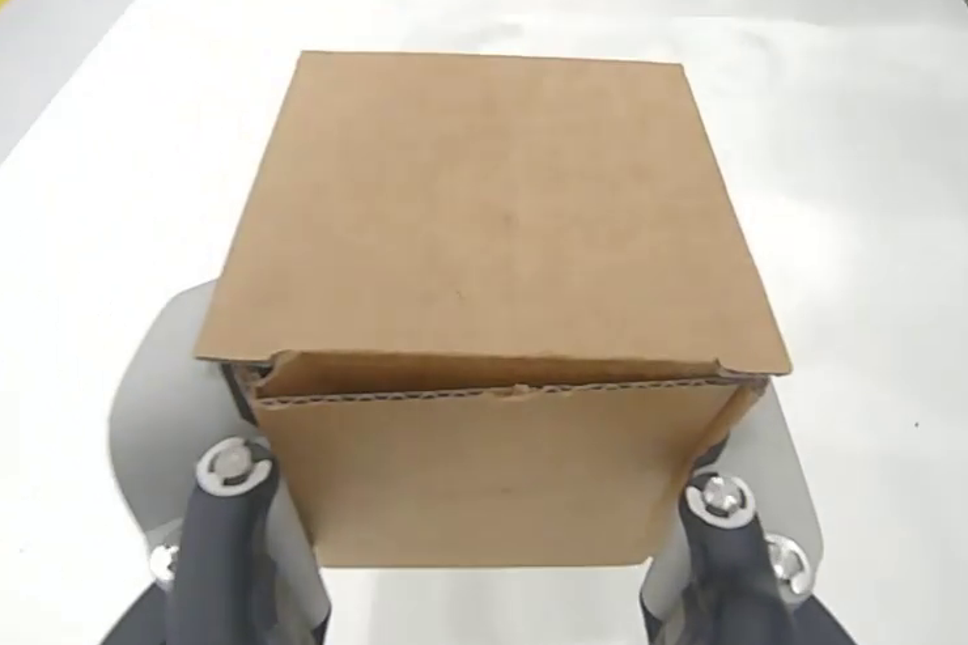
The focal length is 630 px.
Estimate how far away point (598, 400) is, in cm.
9.3
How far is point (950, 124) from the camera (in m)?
0.334
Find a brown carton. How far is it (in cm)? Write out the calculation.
Pixel: (485, 315)
Edge pixels: (209, 310), (769, 310)
Apparent size = 769 - 209 = 560 px
True size ≈ 8.4 cm
Distance = focal length · true size / apparent size = 630 · 8.4 / 560 = 9.4 cm
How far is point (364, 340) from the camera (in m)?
0.088
